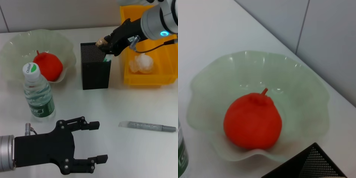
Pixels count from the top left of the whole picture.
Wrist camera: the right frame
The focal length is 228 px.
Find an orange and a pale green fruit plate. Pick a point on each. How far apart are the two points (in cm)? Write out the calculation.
Orange: pixel (253, 120), depth ≈ 30.7 cm
Pale green fruit plate: pixel (305, 91), depth ≈ 39.3 cm
Difference across the image ≈ 8.9 cm
Depth difference = 39.3 - 30.7 = 8.6 cm
Distance = √(difference across the image² + depth difference²) = √(8.9² + 8.6²) = 12.4 cm
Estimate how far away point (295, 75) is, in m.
0.410
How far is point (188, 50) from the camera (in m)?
0.479
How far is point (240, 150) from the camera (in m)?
0.320
